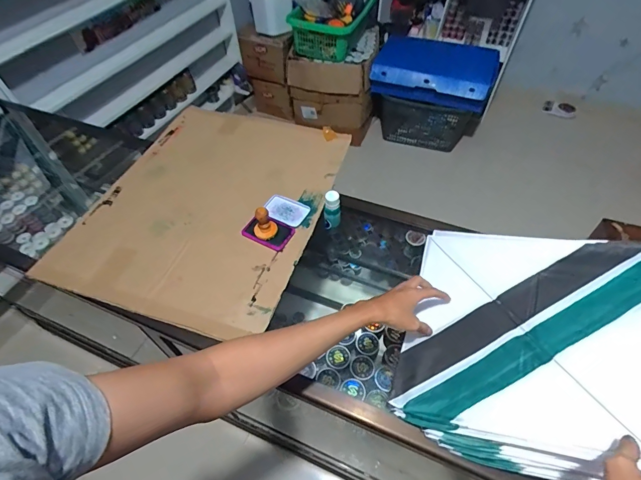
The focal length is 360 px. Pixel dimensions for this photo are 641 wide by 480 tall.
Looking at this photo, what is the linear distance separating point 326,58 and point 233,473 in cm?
211.7

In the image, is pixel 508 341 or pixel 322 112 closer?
pixel 508 341

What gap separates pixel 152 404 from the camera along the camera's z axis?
33.7 cm

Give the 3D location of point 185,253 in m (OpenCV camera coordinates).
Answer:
(-0.283, 0.028, 0.756)

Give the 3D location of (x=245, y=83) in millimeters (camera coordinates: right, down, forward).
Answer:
(-526, -1100, 2537)

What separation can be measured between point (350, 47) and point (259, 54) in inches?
26.91

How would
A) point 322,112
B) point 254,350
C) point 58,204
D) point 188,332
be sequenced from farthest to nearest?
point 322,112
point 58,204
point 188,332
point 254,350

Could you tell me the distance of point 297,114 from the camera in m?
2.651

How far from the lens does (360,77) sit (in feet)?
6.979

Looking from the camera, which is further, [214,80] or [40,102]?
[214,80]

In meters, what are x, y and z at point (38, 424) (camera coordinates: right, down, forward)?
(-0.187, 0.123, 0.241)

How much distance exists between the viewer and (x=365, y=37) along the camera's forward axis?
2.311 m

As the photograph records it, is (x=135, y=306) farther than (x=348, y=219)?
No

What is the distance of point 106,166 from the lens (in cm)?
164.5

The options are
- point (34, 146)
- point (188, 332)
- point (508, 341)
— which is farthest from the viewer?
point (34, 146)

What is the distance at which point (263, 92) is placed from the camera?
264.6 centimetres

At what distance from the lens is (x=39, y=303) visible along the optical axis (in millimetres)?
1439

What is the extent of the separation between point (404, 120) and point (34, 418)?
7.846 ft

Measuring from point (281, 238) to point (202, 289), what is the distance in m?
0.191

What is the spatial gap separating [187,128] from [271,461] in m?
1.161

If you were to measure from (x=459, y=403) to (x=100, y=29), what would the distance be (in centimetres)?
175.2

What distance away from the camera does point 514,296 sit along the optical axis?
23.57 inches

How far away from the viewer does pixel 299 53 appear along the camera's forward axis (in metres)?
2.178
